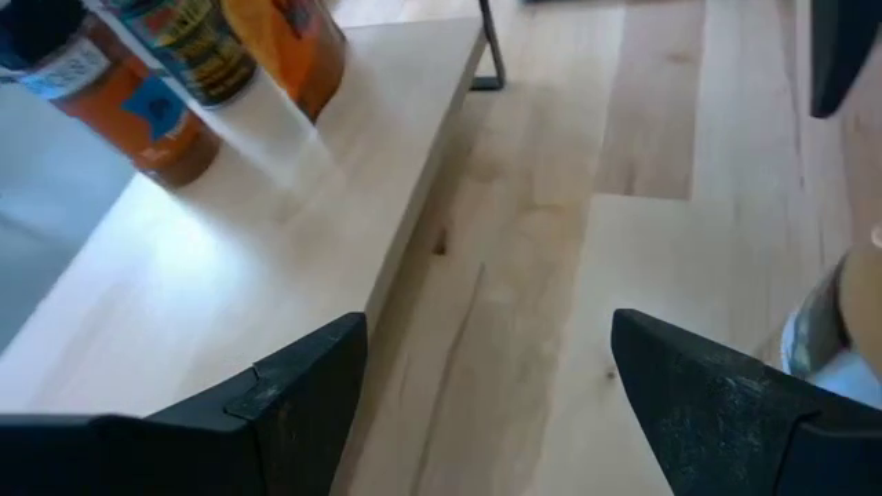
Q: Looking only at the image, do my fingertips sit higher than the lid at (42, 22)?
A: No
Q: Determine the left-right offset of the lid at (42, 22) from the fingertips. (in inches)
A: Left 6.9 in
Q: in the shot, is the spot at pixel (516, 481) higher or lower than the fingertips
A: Lower
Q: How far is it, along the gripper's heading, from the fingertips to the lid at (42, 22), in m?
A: ~0.106 m
